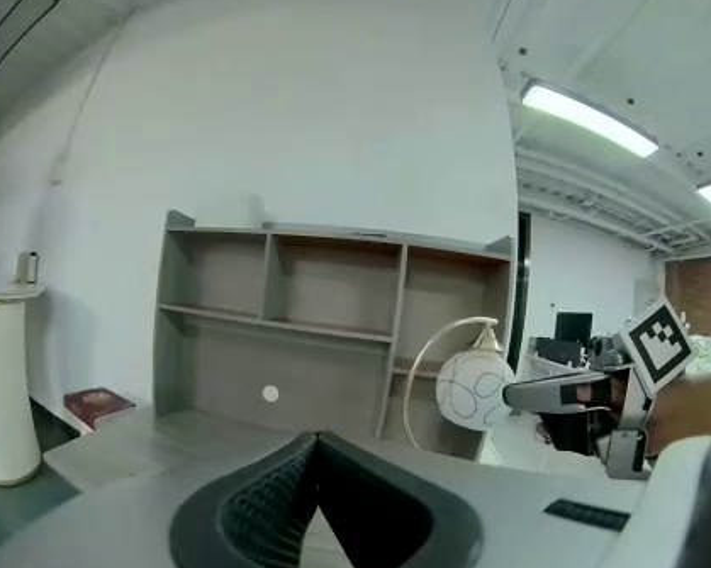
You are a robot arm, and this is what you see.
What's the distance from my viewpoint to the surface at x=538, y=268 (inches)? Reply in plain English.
Approximately 133.3 inches.
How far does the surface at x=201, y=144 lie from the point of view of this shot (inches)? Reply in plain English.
29.4 inches or so.
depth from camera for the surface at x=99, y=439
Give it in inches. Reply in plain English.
14.1 inches or so.
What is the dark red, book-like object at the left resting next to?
It is next to the left end of the grey desk.
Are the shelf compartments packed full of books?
No, the shelf compartments look empty.
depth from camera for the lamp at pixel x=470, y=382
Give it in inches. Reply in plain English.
That's 14.5 inches.
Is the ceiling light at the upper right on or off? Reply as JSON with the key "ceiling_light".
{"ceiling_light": "on"}
